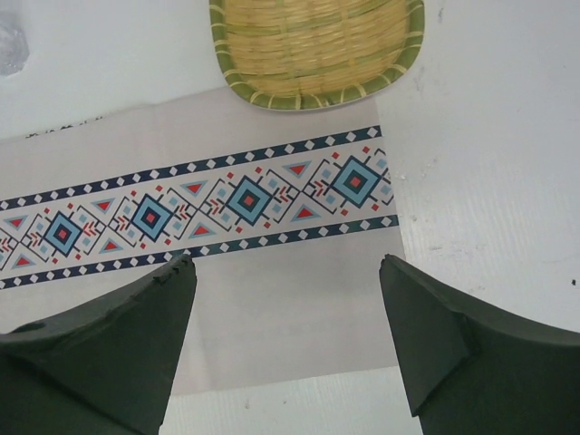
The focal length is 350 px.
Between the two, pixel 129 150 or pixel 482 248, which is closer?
pixel 482 248

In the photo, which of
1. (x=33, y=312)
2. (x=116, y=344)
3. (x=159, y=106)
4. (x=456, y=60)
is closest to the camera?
(x=116, y=344)

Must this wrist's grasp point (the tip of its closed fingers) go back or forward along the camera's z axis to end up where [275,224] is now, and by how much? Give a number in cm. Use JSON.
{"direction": "forward", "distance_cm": 17.1}

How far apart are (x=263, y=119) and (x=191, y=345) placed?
8.75 inches

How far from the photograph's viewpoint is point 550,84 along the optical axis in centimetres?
29.0

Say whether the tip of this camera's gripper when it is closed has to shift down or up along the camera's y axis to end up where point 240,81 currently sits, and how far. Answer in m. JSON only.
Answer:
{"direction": "up", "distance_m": 0.132}

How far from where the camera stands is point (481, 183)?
299mm

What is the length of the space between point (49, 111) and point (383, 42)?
12.75 inches

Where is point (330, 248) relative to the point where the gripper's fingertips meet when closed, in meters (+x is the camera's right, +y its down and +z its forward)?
(0.036, 0.008, 0.166)

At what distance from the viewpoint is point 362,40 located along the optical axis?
297mm

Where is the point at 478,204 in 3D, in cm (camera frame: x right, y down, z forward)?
(16.0, -1.3, 30.0)

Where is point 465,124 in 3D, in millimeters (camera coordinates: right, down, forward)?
(149, -82, 299)

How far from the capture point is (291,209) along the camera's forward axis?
318 mm

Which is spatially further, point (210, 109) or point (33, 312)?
point (33, 312)

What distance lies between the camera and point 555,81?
0.290 meters

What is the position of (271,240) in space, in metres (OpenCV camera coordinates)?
(-0.018, 0.019, 0.322)

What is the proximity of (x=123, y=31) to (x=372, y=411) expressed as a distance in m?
0.425

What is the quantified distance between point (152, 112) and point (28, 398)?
0.316 m

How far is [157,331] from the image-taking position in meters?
0.106

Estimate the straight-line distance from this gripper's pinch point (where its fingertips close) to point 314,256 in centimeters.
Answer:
17.0

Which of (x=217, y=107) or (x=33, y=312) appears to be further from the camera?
(x=33, y=312)

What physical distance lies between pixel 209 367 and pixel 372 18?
1.127 feet

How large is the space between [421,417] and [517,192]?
10.15 inches

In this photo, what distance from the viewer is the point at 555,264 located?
0.294 m

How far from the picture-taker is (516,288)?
29.8cm

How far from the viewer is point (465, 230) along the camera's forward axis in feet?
0.990

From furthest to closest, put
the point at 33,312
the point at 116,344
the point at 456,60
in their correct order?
the point at 33,312 > the point at 456,60 > the point at 116,344
